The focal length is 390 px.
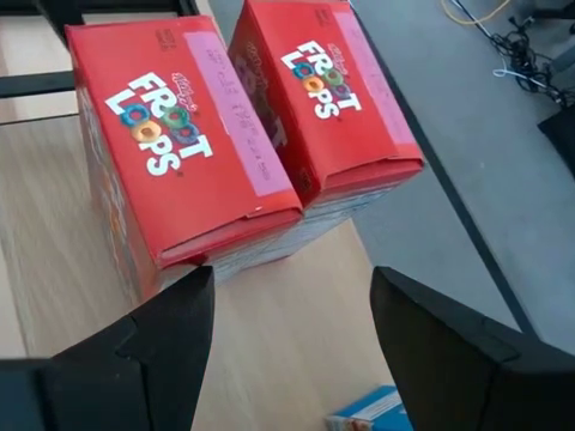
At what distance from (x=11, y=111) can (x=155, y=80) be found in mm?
154

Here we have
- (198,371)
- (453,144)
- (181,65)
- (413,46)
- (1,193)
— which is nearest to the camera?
(198,371)

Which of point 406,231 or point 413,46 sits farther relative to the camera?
point 413,46

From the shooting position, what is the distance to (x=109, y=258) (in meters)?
0.195

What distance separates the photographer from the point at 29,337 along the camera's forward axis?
0.555ft

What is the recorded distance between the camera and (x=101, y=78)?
9.8 cm

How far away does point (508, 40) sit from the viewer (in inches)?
95.67

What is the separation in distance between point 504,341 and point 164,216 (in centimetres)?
7.3

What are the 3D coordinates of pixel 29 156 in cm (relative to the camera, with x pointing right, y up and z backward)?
(-13.8, 3.2, -19.6)

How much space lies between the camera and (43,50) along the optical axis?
375mm

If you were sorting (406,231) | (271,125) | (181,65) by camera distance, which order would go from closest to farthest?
(181,65), (271,125), (406,231)

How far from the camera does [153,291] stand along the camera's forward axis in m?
0.112

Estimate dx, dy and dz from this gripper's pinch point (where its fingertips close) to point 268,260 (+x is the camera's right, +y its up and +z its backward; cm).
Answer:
(-1.3, -0.6, -10.4)

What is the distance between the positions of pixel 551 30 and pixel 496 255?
1869mm

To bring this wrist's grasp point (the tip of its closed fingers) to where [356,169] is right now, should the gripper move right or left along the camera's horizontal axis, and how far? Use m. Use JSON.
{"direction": "right", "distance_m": 0.019}

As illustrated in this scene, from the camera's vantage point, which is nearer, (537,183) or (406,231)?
(406,231)

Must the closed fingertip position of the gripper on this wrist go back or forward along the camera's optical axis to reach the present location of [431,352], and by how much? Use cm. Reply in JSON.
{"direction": "back", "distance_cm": 3.2}

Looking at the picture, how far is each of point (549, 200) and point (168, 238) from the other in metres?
2.338

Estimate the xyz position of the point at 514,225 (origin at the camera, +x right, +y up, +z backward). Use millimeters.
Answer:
(1038, -47, -1853)

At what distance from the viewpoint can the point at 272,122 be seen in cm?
12.9

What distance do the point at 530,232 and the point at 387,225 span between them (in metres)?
0.792

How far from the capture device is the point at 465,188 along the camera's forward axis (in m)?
1.822

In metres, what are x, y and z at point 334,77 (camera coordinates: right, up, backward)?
(0.015, 0.046, -0.130)

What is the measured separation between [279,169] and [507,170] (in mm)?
2171

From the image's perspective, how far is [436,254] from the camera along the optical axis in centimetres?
160.9

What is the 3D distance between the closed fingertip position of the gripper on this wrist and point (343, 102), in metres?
0.061
